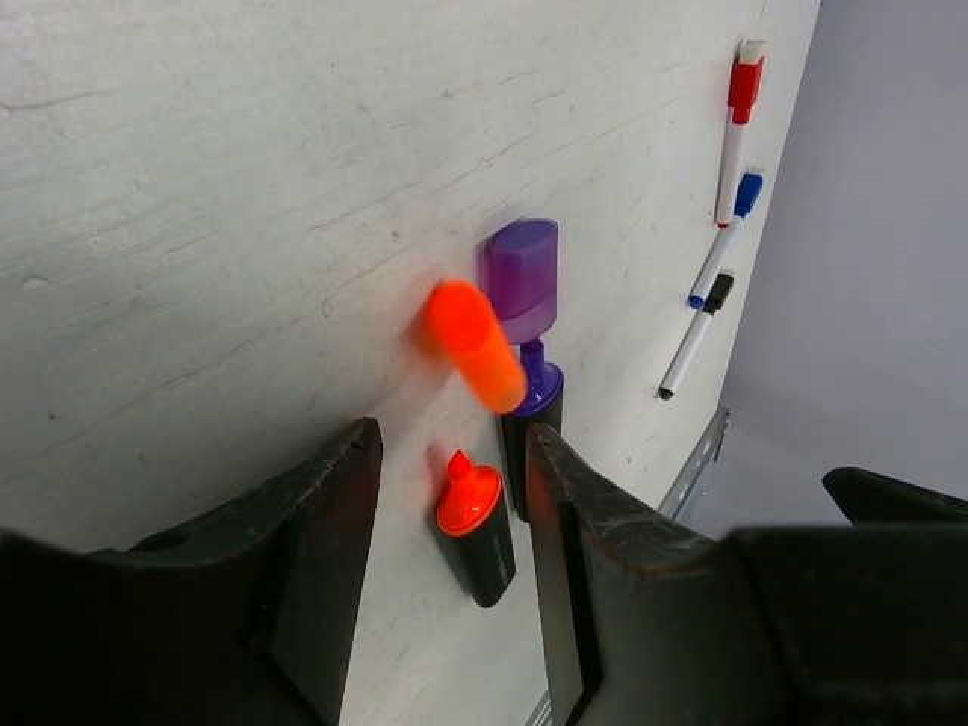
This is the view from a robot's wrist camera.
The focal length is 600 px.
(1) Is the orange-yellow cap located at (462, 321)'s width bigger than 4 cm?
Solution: No
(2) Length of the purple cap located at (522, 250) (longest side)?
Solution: Probably 3.6 cm.
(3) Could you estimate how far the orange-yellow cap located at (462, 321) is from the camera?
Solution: Maybe 15.6 cm.
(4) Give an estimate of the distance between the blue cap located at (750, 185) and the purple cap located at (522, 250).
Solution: Somewhere around 31.1 cm.
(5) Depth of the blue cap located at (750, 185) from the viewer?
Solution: It's 40.2 cm away.
